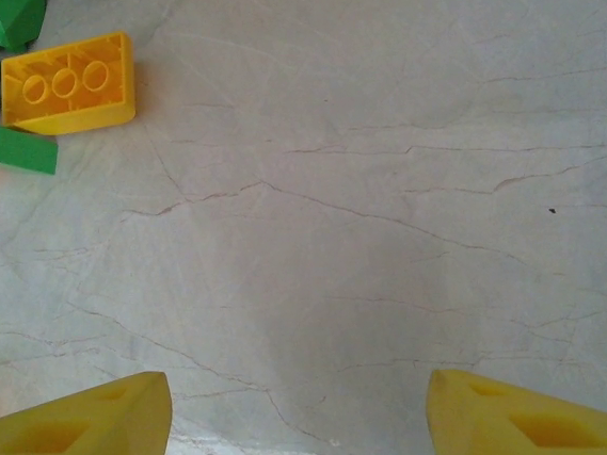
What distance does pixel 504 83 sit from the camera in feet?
0.52

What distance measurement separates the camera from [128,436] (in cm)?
7.1

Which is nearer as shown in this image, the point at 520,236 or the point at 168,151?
the point at 520,236

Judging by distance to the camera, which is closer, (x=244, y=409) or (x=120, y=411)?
(x=120, y=411)

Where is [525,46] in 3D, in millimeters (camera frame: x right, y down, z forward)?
(82, -67, 157)

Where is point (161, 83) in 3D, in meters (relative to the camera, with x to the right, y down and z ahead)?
(-0.065, -0.066, 0.191)

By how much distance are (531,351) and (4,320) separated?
9.30 inches

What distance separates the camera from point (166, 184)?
187 mm

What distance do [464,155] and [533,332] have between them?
0.226ft

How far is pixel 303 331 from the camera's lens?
0.551ft

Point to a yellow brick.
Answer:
(66, 82)

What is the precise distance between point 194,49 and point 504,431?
185mm

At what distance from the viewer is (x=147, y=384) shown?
8.1 centimetres

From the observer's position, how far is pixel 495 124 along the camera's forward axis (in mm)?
157

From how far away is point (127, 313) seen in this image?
187 millimetres

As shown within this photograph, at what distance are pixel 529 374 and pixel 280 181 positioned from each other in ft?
0.39

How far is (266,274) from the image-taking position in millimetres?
173

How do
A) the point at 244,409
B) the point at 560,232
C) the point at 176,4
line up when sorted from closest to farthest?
the point at 560,232, the point at 244,409, the point at 176,4
